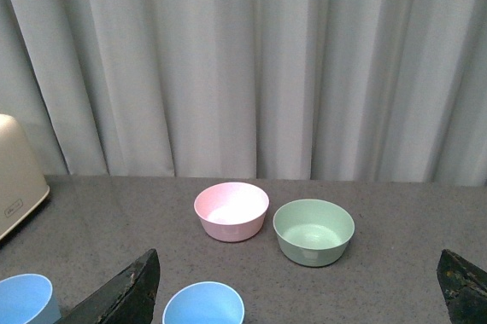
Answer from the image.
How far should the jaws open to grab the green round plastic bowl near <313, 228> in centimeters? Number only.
11.4
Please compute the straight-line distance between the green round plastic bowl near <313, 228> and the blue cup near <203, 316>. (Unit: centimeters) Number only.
24.2
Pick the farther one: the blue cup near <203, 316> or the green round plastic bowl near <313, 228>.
green round plastic bowl
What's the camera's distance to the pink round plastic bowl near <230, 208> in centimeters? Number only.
60.2
